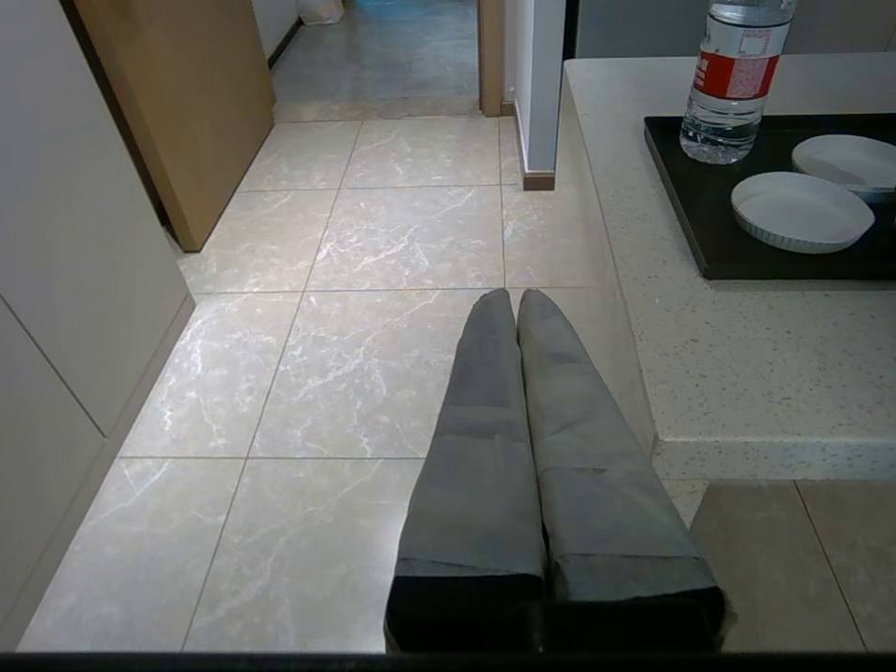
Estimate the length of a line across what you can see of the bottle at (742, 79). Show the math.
Actual span ≈ 6.1 cm
Endpoints: (697, 65), (768, 87)
Span in the image = √((768 − 697)² + (87 − 65)²) = 74 px
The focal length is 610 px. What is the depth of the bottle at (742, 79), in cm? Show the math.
Depth = focal length × actual span ÷ span in the image = 610 × 6.1 ÷ 74 = 50.3 cm
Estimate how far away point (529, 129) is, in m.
2.168
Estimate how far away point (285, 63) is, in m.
3.549
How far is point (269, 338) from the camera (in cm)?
172.8
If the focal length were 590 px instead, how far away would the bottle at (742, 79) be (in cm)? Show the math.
Depth = focal length × actual span ÷ span in the image = 590 × 6.1 ÷ 74 = 48.6 cm
